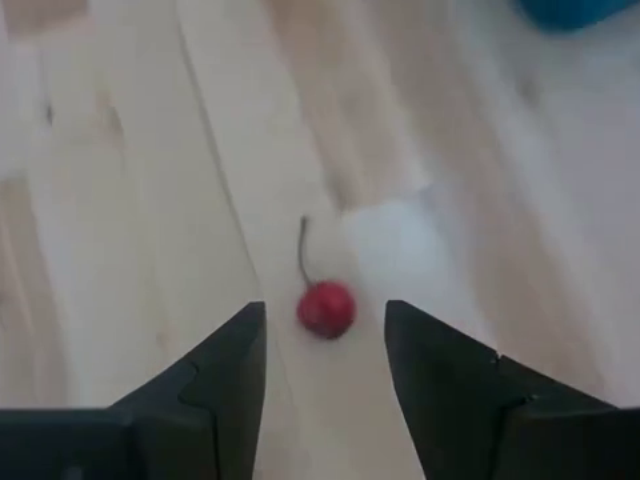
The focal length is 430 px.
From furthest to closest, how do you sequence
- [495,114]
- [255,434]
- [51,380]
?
1. [495,114]
2. [51,380]
3. [255,434]

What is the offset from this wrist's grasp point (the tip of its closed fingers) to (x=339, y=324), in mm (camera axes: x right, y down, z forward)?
(6, 16, 71)

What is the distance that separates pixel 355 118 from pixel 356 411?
0.135 m

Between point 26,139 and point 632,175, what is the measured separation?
0.292 m

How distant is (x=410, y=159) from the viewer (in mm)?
207

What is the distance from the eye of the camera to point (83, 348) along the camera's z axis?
189 millimetres

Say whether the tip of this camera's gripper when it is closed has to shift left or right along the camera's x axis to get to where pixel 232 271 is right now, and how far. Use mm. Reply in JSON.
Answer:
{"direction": "left", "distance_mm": 42}

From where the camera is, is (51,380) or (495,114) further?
(495,114)

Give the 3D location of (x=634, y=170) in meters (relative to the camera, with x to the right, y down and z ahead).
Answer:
(0.142, -0.032, 0.206)

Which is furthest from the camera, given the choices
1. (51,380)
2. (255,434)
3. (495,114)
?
(495,114)

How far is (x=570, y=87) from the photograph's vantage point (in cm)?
21.4

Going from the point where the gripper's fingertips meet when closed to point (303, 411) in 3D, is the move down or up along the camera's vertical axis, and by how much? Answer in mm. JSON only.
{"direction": "down", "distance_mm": 54}

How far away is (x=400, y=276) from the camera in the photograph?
19.6 centimetres

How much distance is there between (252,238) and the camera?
0.654 feet

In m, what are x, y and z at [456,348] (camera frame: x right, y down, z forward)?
(0.024, 0.019, 0.079)

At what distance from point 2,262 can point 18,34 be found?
0.125 metres

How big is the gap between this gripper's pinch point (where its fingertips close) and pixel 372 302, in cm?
8.8

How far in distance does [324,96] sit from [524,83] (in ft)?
0.314

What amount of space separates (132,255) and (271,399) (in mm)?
92

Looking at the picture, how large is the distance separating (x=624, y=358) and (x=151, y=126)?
0.238 m

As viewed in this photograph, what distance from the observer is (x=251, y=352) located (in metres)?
0.078

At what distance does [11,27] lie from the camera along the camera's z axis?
0.221 metres

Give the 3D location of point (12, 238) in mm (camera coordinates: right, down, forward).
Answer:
(-151, -1, 199)

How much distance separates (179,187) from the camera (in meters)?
0.204

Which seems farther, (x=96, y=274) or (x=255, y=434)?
(x=96, y=274)

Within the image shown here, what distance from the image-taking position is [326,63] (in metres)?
0.217
